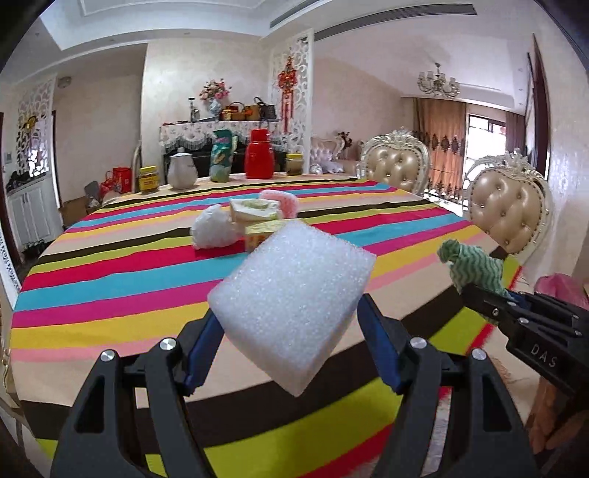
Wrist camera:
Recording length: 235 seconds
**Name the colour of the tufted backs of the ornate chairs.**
Beige or light tan

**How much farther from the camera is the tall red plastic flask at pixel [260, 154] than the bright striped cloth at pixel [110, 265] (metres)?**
0.66 meters.

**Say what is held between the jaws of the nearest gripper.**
A white foam-like block is between the jaws.

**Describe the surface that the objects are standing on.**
They are on a large table covered with a multicoloured striped cloth.

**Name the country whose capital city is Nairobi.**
Kenya

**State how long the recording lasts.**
235 seconds

